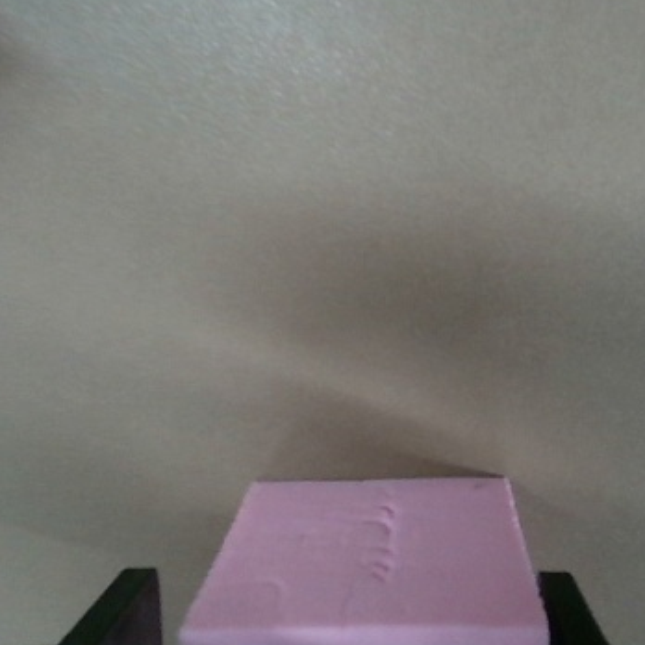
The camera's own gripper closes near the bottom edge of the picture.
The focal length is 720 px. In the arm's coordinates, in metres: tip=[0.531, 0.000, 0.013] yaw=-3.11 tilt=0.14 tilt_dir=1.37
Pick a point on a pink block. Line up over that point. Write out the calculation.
Pink block: pixel (367, 618)
Where the gripper would land: (346, 618)
Gap right in the picture ≈ 0.008 m
Gap up in the picture ≈ 0.023 m
Picture right, in the arm's axes = (cos(yaw), sin(yaw)) = (cos(-3.11), sin(-3.11)) = (-1.000, -0.032)
Picture up, in the arm's axes = (-sin(yaw), cos(yaw)) = (0.032, -1.000)
Move = gap right * picture right + gap up * picture up = 0.008 * (-1.000, -0.032) + 0.023 * (0.032, -1.000) = (-0.007, -0.023) m
Target = tip + move = (0.531, 0.000) + (-0.007, -0.023) = (0.524, -0.023) m
Distance to move = sqrt((-0.007)^2 + (-0.023)^2) = 0.024 m
Lined up before the move (within 0.02 m)? 0.024 >= 0.02, so no
